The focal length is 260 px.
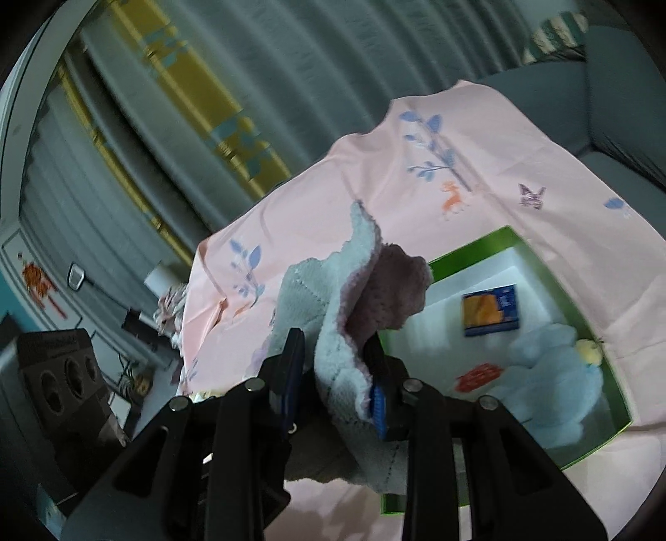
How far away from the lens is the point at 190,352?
0.756 metres

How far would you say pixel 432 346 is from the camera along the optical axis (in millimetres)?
291

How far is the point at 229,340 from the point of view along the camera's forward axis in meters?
0.607

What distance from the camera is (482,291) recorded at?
0.891ft

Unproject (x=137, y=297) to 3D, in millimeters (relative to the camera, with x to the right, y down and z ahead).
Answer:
(-1424, 179, 1442)

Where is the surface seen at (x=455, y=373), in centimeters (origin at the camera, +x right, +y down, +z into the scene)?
(13.4, 11.3, 24.8)

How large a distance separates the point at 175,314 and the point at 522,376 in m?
0.956

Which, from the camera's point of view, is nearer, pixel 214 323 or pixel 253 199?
pixel 214 323

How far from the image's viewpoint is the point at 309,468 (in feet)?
0.325

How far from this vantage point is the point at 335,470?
10.2 centimetres

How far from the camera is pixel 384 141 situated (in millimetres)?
527

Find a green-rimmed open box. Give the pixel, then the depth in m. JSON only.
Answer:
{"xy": [543, 278], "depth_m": 0.203}

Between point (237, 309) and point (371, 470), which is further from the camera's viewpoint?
point (237, 309)

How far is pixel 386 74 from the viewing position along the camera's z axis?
0.734m

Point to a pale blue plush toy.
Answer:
(554,383)

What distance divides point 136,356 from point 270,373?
275.9 cm

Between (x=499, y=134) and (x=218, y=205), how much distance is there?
110.1 cm

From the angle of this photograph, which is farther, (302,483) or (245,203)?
(245,203)

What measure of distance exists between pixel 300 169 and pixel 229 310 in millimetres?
615

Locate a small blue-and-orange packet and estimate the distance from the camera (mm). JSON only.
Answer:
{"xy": [491, 310], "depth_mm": 246}
